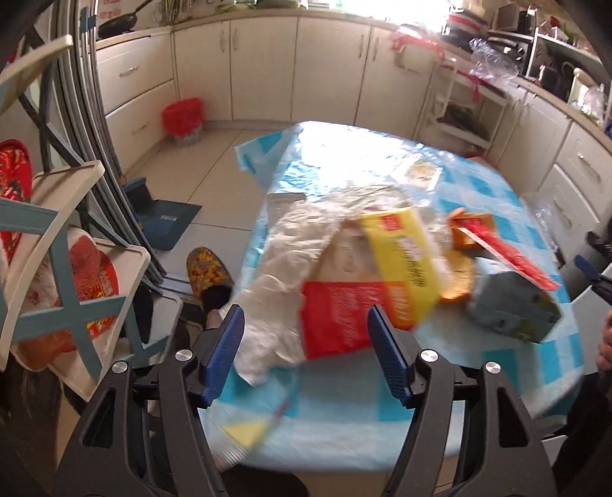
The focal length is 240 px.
Prompt: How far does the camera sit from the spot at pixel (142, 309) (cm)?
Response: Around 35.0 centimeters

Prompt: Need depth of the spot at pixel (222, 190) from the camera. Report lengths in cm.
Response: Around 93.9 centimeters

Prompt: Depth order question: does the spot at pixel (395, 282) come after the spot at pixel (367, 50) going away from the camera? Write 1 for yes and 0 for no.
Response: 0

Prompt: I'm wondering how far the spot at pixel (367, 50) is from the spot at pixel (503, 294). Report lengths in cm.
Response: Around 127.2 centimeters

Prompt: The spot at pixel (481, 270) is how far from the camera (cm)?
Response: Around 16.8 centimeters

Prompt: Find the depth of the spot at pixel (437, 168). Report lengths in cm.
Response: Around 36.1 centimeters

Prompt: What's the z-distance of the spot at pixel (503, 294) from the camera (cm)?
Response: Around 15.5 centimeters

